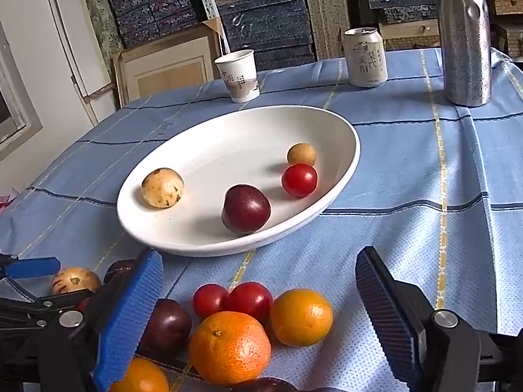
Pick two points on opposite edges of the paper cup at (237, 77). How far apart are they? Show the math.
True size: about 6.2 cm
Edge pixels: (223, 80), (257, 74)
Size in pixels = sqrt((257 - 223)^2 + (80 - 74)^2) = 35 px
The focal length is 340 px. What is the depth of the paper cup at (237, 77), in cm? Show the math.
Depth = focal length * true size / size in pixels = 340 * 6.2 / 35 = 60.2 cm
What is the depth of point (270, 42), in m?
1.422
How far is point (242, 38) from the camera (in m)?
1.448
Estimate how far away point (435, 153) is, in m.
0.315
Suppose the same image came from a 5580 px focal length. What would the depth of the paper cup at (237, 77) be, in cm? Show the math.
Depth = focal length * true size / size in pixels = 5580 * 6.2 / 35 = 988.5 cm
